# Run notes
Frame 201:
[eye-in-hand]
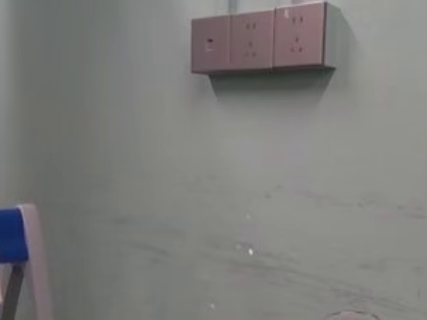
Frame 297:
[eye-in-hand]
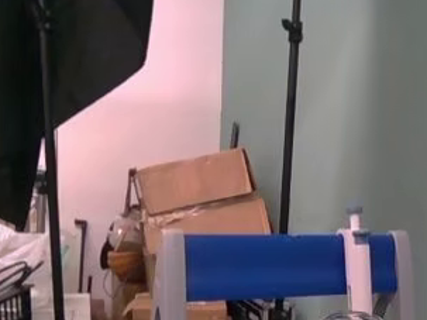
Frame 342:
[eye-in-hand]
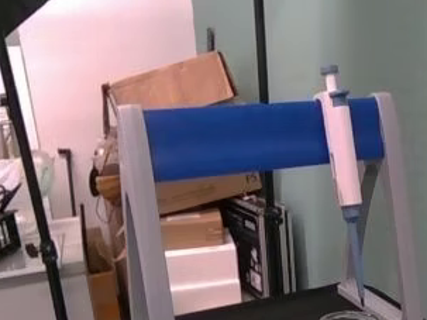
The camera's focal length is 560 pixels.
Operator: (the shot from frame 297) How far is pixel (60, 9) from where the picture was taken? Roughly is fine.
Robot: 119 centimeters
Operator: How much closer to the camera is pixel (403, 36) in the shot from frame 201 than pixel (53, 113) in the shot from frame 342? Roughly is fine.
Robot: 187 centimeters
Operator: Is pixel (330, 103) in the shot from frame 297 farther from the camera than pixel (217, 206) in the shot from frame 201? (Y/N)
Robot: Y
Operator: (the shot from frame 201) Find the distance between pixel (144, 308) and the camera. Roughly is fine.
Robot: 112 centimeters
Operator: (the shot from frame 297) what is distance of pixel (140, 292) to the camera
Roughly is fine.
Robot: 208 centimeters
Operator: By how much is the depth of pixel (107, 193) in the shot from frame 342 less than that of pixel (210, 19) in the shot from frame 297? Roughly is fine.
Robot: 66 centimeters
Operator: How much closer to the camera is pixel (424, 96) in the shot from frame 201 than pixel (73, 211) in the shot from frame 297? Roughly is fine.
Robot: 194 centimeters
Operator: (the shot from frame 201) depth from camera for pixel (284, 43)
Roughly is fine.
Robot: 83 centimeters
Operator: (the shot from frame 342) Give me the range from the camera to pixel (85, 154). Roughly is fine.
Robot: 264 centimeters
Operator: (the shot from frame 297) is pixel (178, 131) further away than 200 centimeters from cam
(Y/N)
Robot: Y
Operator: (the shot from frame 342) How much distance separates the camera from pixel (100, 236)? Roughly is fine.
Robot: 247 centimeters
